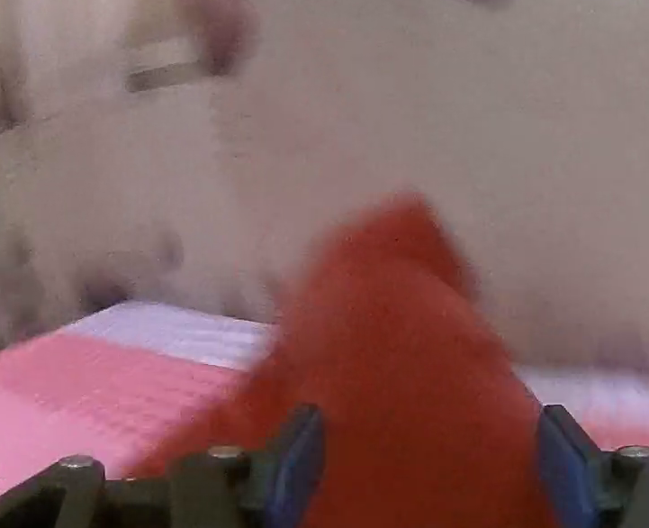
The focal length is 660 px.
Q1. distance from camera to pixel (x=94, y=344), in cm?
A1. The depth is 86.1 centimeters.

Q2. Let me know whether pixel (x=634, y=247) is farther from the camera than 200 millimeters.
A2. Yes

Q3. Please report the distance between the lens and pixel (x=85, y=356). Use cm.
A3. About 82.2 centimeters.

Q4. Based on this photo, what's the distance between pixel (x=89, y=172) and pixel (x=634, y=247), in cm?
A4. About 73.9 centimeters apart.

